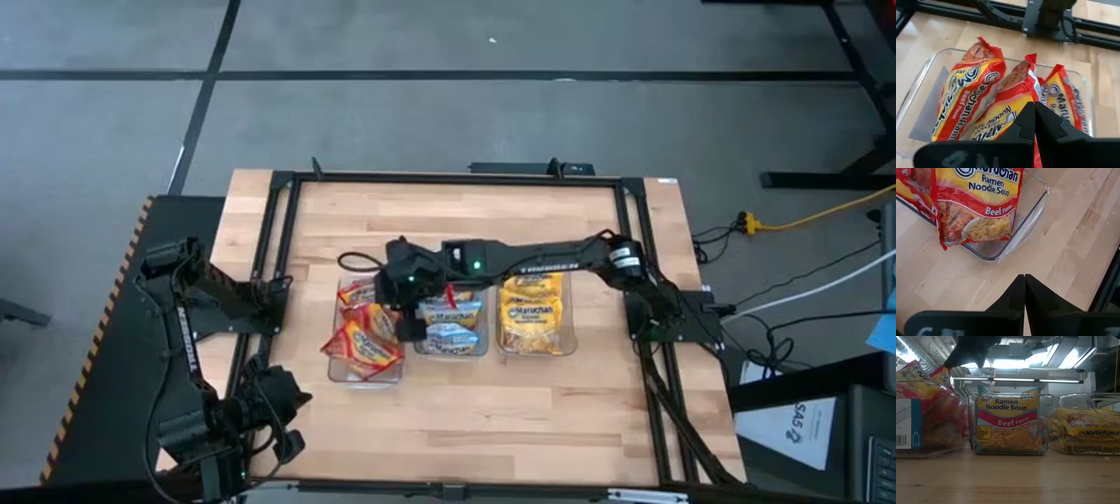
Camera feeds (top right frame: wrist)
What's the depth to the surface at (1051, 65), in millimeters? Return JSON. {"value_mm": 352}
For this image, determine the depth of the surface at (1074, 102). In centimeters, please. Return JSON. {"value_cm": 21}
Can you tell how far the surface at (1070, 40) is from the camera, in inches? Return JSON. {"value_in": 15}
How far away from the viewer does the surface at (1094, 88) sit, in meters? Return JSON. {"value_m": 0.33}
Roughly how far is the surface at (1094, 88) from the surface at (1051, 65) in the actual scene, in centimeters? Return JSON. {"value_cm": 11}
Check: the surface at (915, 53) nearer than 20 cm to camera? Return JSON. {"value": false}
